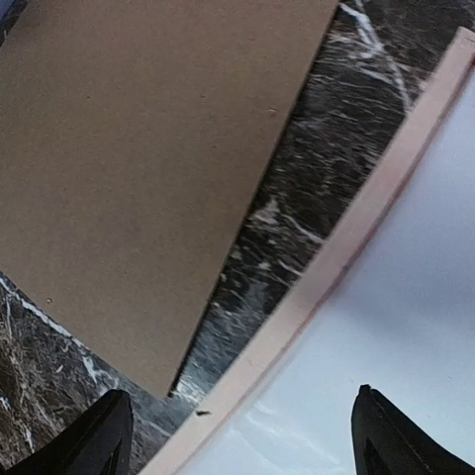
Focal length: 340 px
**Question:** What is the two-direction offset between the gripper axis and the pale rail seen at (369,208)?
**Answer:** right: 6.4 cm and up: 3.1 cm

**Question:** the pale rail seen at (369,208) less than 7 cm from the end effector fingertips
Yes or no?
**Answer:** no

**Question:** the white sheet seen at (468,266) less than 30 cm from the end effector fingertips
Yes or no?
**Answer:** yes

